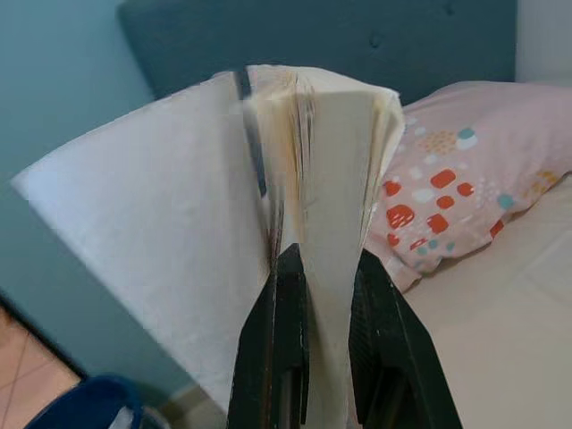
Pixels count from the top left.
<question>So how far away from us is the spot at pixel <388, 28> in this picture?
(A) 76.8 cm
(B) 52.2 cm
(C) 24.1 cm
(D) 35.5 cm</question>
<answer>A</answer>
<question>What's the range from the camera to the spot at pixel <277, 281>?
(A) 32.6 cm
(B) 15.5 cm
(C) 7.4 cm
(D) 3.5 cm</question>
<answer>C</answer>
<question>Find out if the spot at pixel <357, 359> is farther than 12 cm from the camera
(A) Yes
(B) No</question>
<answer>B</answer>
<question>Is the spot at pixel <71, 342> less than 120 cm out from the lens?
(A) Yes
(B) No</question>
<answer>A</answer>
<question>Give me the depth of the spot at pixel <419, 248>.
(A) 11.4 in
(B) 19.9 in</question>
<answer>B</answer>
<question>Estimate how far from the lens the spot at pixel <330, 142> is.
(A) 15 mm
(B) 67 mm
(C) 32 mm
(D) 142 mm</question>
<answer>B</answer>
